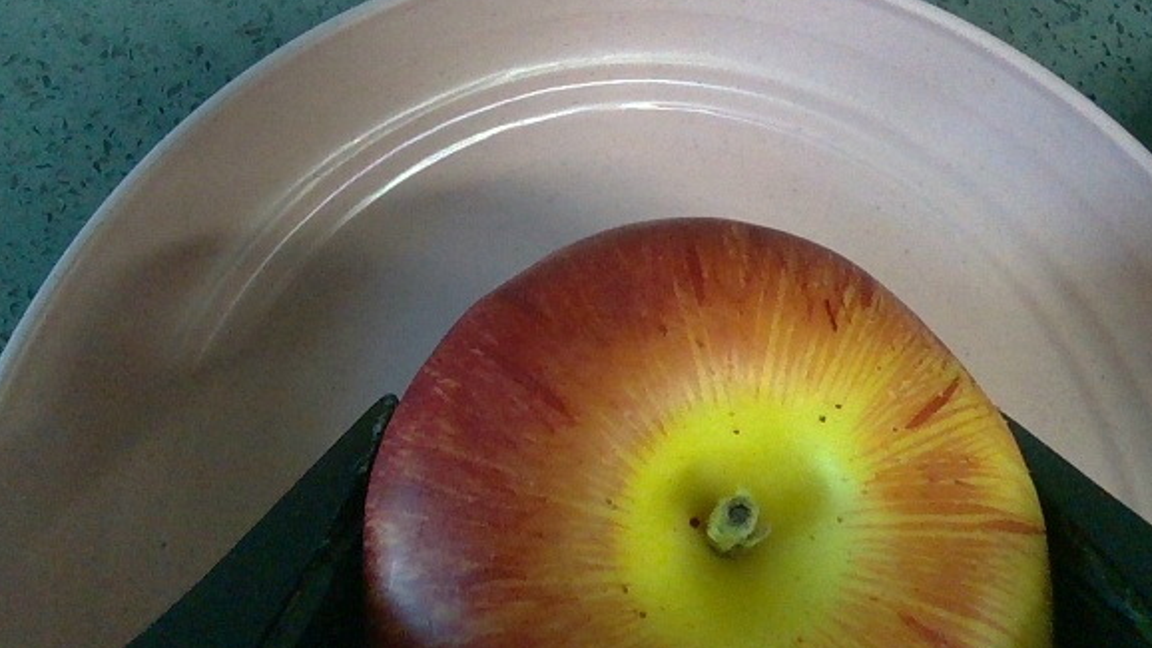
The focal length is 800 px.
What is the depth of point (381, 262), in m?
0.140
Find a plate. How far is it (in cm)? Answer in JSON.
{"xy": [509, 108], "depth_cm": 14.8}
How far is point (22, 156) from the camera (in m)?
0.156
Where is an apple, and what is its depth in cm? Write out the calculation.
Position in the image: (686, 469)
Edges: (375, 462), (1021, 462)
Size in the image = 1021 − 375 = 646 px
Physical size ≈ 6.2 cm
Distance from the camera = focal length × physical size ÷ size in the image = 800 × 6.2 ÷ 646 = 7.7 cm
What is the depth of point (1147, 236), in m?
0.130
